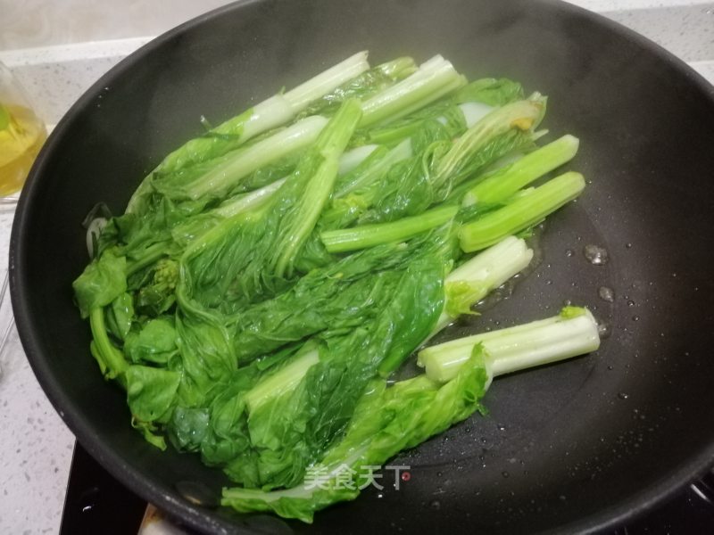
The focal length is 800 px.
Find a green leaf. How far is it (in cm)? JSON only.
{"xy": [101, 283], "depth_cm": 36.3}
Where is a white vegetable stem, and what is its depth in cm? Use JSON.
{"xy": [517, 346], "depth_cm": 37.1}
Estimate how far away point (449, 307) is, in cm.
37.6
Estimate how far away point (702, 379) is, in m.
0.359
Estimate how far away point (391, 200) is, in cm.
39.5
